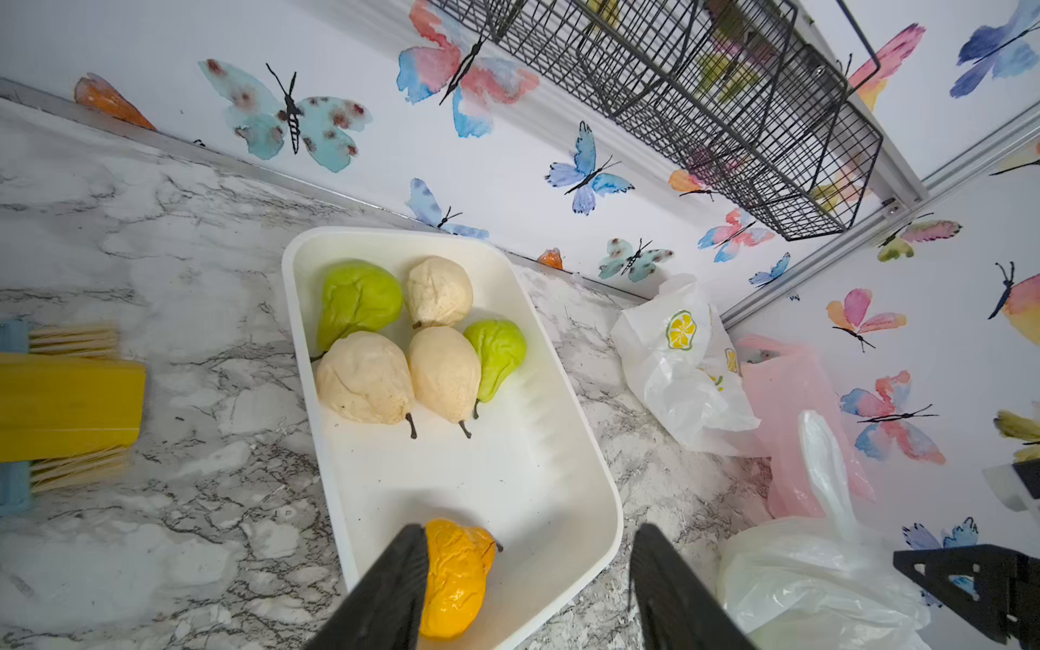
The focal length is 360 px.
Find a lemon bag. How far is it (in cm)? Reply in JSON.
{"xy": [680, 364], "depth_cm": 53.2}
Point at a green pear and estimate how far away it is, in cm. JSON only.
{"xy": [363, 299], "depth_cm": 33.4}
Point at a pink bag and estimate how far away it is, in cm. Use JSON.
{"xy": [785, 382], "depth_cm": 58.1}
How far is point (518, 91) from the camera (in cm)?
41.9
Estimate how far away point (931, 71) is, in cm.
48.3
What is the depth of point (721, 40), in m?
0.396
